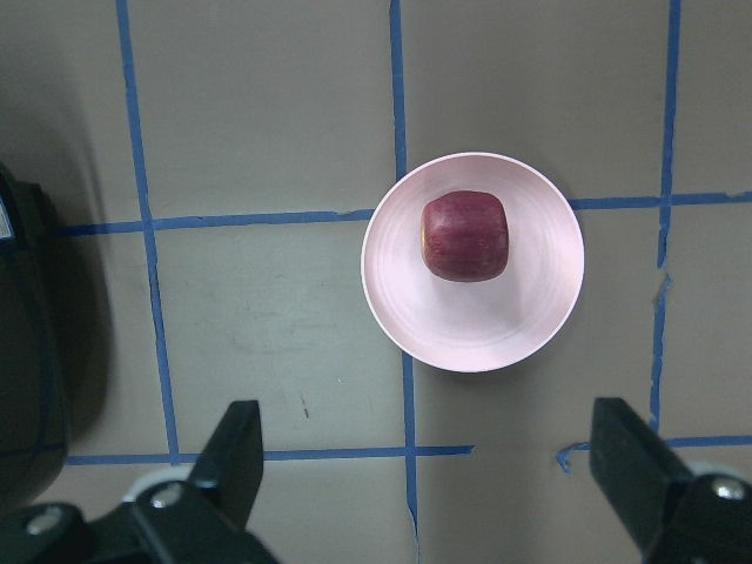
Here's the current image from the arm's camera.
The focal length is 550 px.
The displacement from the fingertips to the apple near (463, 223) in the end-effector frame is 4.3 cm to the right, 2.5 cm up and 28.2 cm forward.
